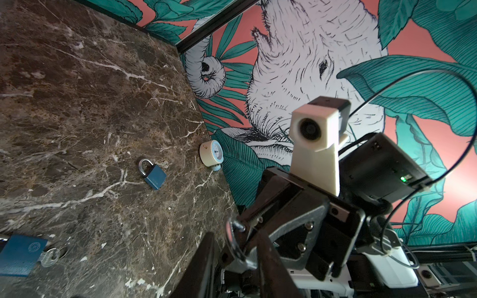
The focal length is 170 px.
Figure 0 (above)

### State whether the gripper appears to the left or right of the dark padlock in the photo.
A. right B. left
A

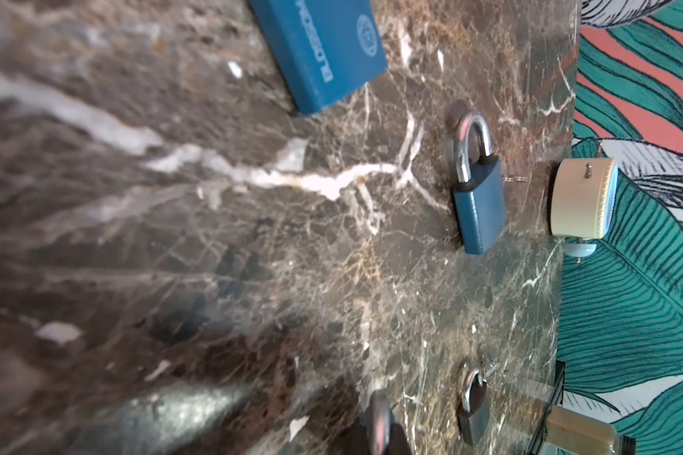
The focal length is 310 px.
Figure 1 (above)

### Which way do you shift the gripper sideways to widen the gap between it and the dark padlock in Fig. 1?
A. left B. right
A

